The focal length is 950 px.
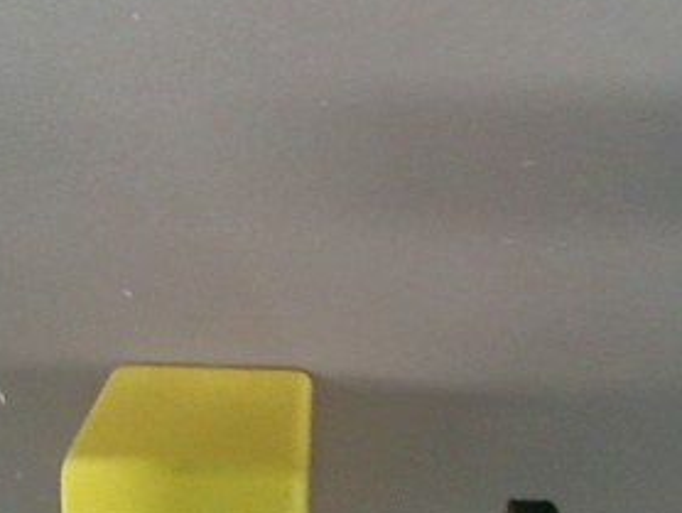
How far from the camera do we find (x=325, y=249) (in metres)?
0.232

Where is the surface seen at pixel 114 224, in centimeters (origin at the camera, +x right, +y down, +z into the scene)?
(-5.5, -0.8, 23.0)

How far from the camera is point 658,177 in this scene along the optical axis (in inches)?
8.94

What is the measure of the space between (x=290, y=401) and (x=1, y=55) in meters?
0.106

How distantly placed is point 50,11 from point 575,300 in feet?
0.471

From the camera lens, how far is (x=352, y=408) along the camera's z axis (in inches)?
9.64

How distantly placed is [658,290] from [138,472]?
130mm

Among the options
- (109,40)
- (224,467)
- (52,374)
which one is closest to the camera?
(224,467)

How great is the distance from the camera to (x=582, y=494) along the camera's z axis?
0.252 metres

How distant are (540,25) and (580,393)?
0.092 meters

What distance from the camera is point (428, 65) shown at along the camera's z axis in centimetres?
21.9

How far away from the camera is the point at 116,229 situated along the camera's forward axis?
0.756ft

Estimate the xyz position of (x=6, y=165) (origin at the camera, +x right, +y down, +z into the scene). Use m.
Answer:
(-0.081, -0.022, 0.225)

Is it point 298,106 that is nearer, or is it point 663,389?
point 298,106

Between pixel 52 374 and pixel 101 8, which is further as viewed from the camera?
pixel 52 374

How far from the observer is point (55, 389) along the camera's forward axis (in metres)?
0.243

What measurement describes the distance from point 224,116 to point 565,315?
0.096m

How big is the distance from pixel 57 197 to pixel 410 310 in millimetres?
91

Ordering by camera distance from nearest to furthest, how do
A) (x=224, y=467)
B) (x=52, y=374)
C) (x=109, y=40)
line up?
(x=224, y=467) → (x=109, y=40) → (x=52, y=374)

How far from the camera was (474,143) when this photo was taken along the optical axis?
0.224 metres

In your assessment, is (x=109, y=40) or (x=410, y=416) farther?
(x=410, y=416)

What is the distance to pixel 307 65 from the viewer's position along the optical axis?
0.219 m

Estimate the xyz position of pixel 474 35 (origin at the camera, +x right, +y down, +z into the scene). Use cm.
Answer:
(3.1, -5.1, 21.7)
